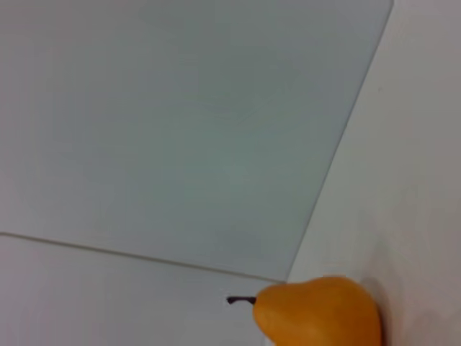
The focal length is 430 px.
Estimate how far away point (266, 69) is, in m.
0.399
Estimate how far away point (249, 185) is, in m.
0.454
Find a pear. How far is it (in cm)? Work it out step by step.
Pixel: (317, 311)
Edge pixels: (253, 311), (379, 311)
Size in the image = 379 - 253 = 126 px
Physical size ≈ 8.3 cm
Depth = focal length × physical size / size in the image = 430 × 8.3 / 126 = 28.3 cm
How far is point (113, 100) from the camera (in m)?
0.409
